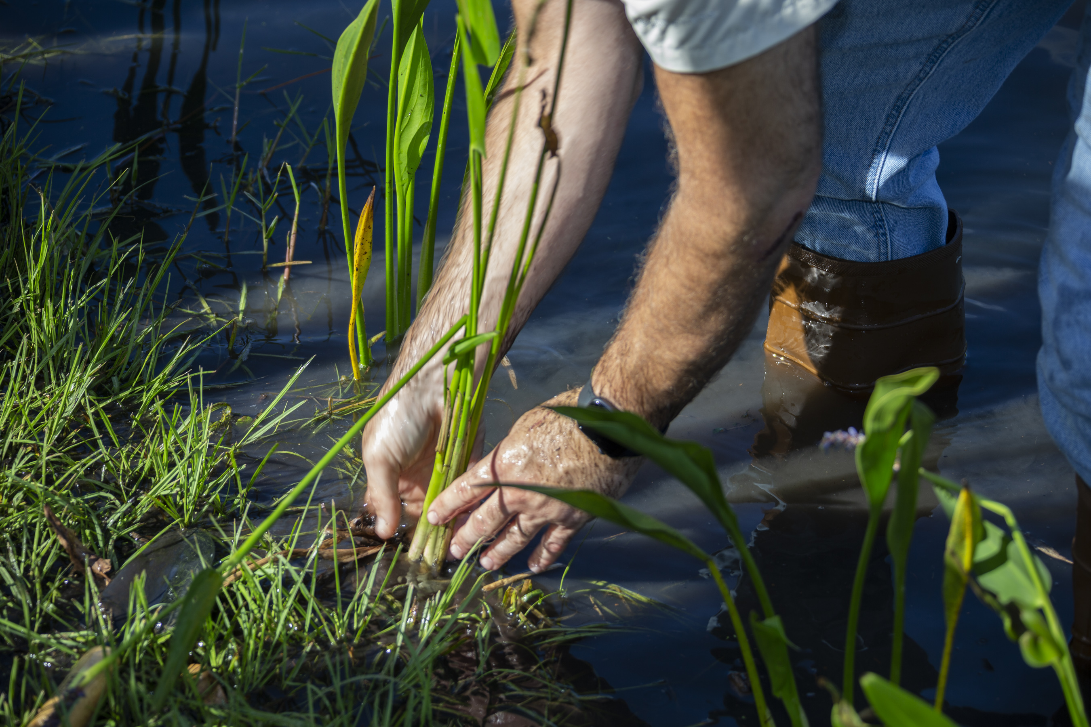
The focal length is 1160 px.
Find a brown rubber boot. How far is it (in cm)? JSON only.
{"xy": [870, 315], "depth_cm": 110.5}
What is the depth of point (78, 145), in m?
1.497
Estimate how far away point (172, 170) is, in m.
1.469
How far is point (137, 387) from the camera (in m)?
1.069
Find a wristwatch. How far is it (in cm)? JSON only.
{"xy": [599, 436], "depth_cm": 85.8}
